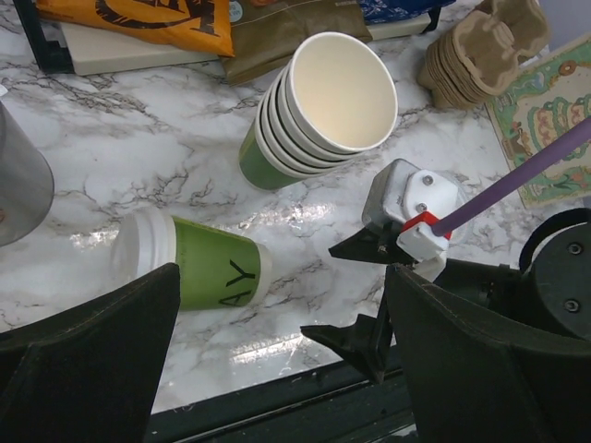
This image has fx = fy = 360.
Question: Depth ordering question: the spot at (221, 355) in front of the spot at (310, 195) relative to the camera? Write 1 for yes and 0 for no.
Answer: 1

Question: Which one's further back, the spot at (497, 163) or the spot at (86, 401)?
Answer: The spot at (497, 163)

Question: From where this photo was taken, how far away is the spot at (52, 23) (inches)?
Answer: About 12.5 inches

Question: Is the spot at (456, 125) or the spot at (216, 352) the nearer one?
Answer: The spot at (216, 352)

